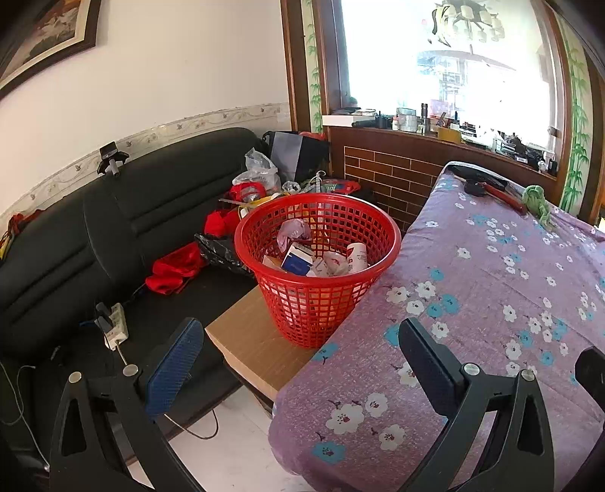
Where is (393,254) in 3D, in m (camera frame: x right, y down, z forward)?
(0.100, 0.002, 0.239)

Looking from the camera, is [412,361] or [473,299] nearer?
[412,361]

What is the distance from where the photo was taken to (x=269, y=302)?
1.000ft

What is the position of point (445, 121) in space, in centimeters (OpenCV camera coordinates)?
(65.4, -59.1, 78.0)

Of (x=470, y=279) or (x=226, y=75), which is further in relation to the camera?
(x=226, y=75)

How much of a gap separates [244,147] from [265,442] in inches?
53.79

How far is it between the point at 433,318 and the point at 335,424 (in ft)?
0.452

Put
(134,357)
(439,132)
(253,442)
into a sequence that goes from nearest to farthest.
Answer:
(134,357) → (253,442) → (439,132)

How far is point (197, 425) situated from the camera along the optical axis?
0.693 m

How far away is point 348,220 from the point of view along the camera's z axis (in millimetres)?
365

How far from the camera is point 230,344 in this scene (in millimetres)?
360

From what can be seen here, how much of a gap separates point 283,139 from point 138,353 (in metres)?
1.100

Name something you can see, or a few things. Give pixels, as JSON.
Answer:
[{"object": "red basket", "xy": [318, 265]}]

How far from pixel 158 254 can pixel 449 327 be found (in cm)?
98.6

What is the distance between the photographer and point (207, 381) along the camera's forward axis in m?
0.562

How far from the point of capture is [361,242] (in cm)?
35.8

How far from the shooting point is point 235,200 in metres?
1.016

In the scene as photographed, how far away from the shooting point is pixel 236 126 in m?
1.181
